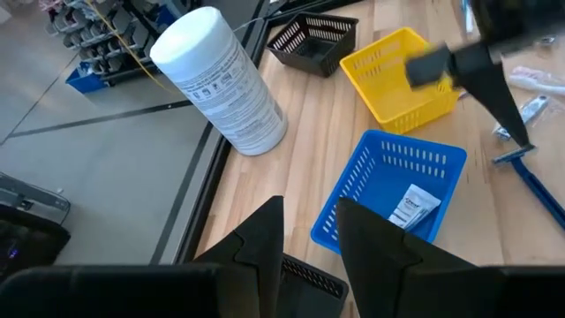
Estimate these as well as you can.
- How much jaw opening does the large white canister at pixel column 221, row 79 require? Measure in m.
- 0.100 meters
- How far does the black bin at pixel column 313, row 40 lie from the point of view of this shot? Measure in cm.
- 59.7 centimeters
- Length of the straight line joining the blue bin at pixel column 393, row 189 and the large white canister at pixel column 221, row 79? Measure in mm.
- 258 millimeters
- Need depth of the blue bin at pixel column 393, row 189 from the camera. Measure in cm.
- 35.6 centimeters
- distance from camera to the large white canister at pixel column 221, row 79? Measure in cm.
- 36.5 centimeters
